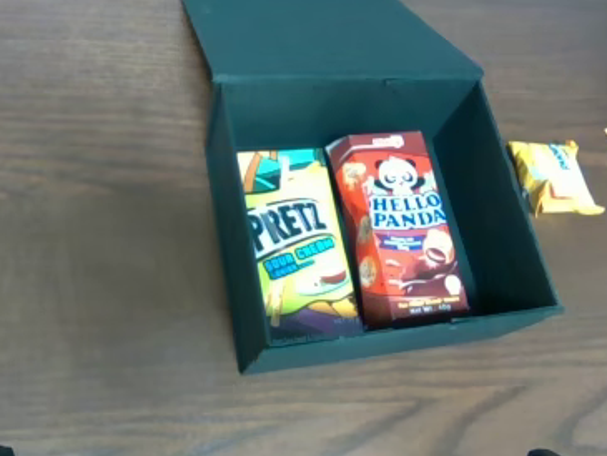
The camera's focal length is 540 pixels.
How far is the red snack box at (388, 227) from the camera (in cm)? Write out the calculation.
Real size ~ 6.9 cm
Opposite edges: (352, 236), (446, 215)
Size in pixels = sqrt((446 - 352)**2 + (236 - 215)**2) = 96 px
Distance = focal length * real size / size in pixels = 540 * 6.9 / 96 = 38.8 cm
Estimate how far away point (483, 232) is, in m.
0.412
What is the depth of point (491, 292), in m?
0.409
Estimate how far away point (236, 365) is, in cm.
37.2
